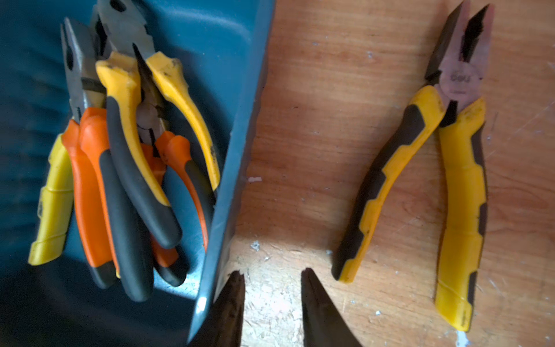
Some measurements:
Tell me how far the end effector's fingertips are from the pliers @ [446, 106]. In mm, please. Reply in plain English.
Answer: The pliers @ [446, 106] are located 132 mm from the end effector's fingertips.
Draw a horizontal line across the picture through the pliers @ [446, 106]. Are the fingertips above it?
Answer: No.
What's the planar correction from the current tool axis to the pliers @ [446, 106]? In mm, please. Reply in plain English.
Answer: Aligning the claw with the pliers @ [446, 106] in the tool frame takes 99 mm to the right and 68 mm up.
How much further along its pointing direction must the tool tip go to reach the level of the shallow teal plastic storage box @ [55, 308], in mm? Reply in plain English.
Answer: The forward offset of the shallow teal plastic storage box from the gripper's fingertips along the tool axis is 21 mm.
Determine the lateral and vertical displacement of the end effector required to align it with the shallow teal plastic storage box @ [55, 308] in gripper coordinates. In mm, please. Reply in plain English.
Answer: The in-plane displacement from the gripper axis to the shallow teal plastic storage box @ [55, 308] amounts to 160 mm to the left and 61 mm down.
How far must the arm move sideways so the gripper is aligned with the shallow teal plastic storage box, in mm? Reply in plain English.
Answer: The sideways correction needed to align the end effector with the shallow teal plastic storage box is 160 mm to the left.
